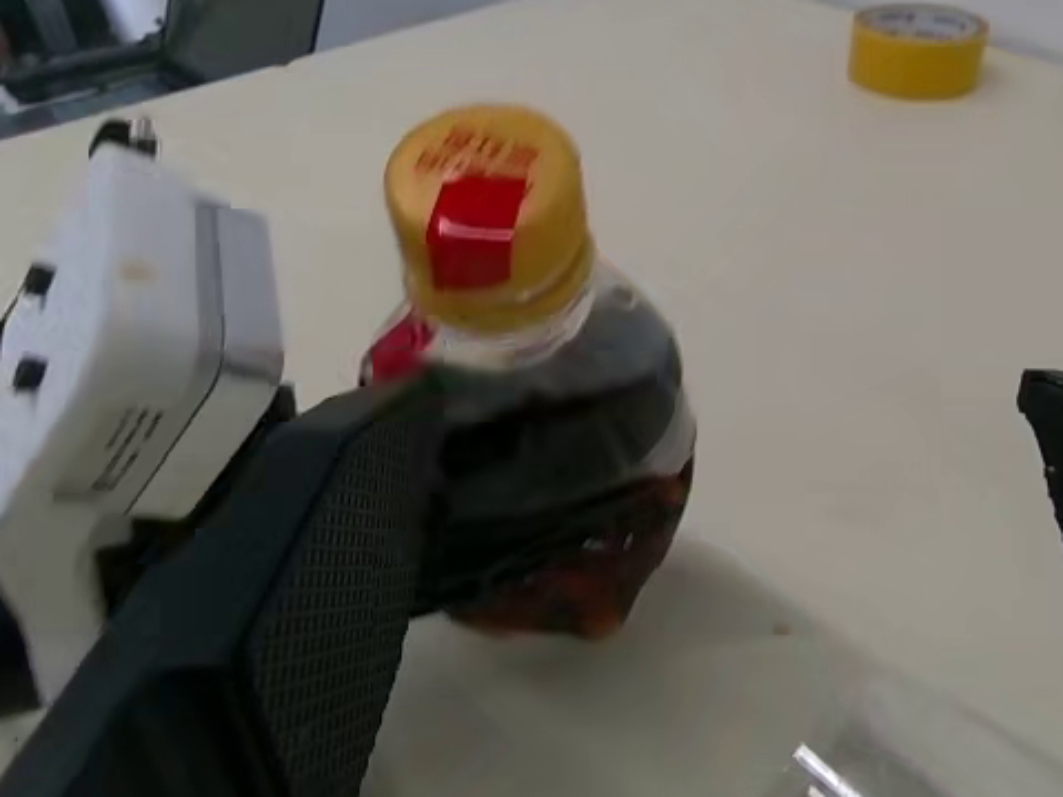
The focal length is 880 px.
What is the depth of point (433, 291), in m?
0.127
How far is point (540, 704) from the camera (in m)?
0.230
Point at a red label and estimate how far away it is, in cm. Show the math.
Position in the image: (476, 205)
Endpoints: (466, 286), (480, 176)
Size in pixels = sqrt((480 - 466)^2 + (286 - 176)^2) = 111 px
Real size: about 1.5 cm
Distance from the camera = focal length * real size / size in pixels = 880 * 1.5 / 111 = 11.9 cm
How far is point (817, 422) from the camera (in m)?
0.315
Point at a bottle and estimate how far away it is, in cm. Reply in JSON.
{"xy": [555, 365], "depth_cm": 14.7}
